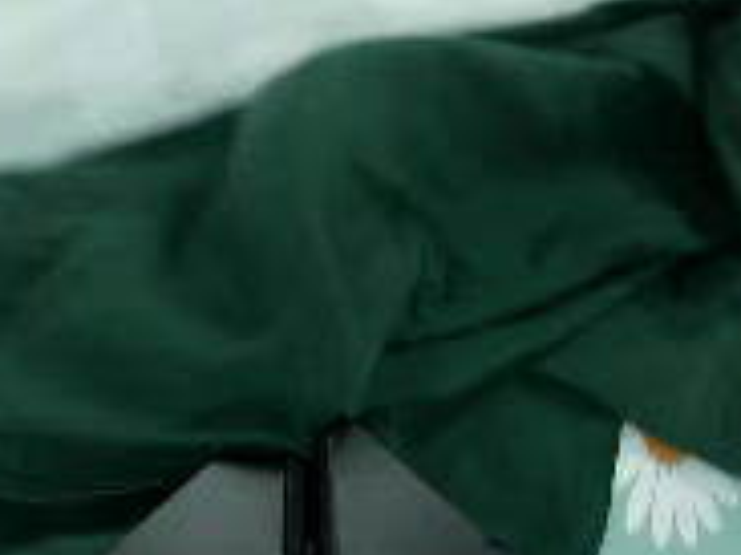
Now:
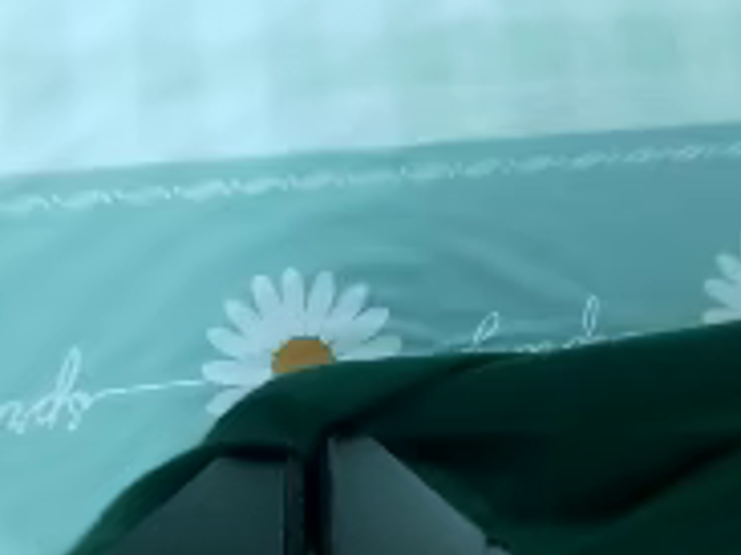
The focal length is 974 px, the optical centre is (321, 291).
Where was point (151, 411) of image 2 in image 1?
out of view
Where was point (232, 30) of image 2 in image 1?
out of view
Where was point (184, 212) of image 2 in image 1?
out of view
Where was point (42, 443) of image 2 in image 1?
out of view
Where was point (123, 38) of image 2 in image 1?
out of view
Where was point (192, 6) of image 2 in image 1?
out of view
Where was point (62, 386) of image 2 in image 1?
out of view
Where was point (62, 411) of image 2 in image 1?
out of view
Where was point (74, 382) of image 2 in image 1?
out of view
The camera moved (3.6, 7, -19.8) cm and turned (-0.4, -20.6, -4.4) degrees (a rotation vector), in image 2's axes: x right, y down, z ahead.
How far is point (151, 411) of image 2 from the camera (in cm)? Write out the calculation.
Same point in image 1: out of view, so can't triangulate
Depth by eye: about 55.5 cm
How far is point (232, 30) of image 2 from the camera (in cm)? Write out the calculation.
Same point in image 1: out of view, so can't triangulate
Depth by eye: about 60.3 cm
